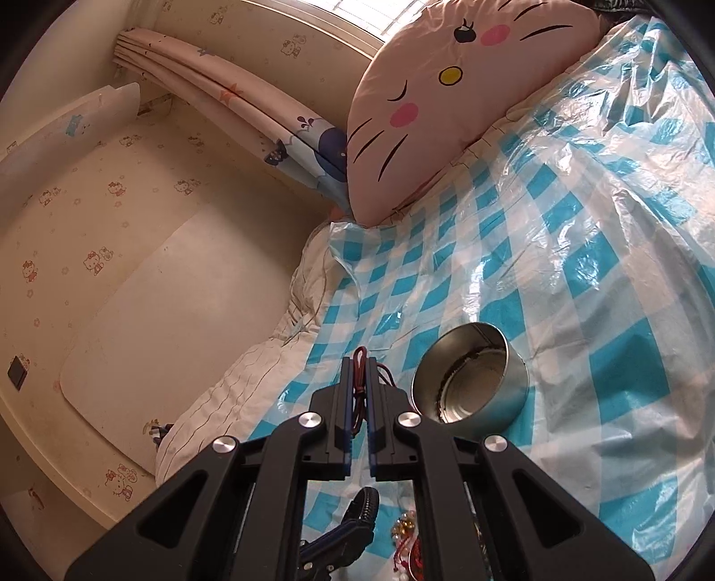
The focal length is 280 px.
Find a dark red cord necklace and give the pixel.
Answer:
[358, 393]

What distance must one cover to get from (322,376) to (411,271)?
284 mm

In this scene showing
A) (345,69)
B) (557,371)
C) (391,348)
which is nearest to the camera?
(557,371)

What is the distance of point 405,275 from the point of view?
584 millimetres

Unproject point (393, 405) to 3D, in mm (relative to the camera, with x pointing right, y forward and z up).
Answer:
(12, 92, -37)

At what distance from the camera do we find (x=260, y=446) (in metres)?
0.073

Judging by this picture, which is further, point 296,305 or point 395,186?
point 296,305

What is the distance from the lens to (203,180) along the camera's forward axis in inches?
40.50

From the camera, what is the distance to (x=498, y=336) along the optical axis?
0.704 feet

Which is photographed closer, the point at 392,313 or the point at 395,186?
the point at 392,313

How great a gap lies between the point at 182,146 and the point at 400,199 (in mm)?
1152

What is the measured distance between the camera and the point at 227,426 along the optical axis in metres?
0.454

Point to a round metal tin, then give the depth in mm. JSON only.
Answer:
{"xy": [472, 385], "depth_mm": 245}

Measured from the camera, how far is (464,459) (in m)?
0.069

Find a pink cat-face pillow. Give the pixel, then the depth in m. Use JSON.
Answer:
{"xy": [452, 85], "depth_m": 0.539}

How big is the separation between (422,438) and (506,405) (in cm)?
14.9

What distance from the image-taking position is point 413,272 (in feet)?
1.875

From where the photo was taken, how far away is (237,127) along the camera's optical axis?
0.863m

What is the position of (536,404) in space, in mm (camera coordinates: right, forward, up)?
(142, 176, -83)

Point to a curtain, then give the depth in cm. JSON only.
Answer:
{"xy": [250, 115], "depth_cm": 82.2}

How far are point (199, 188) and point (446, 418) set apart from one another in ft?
4.130
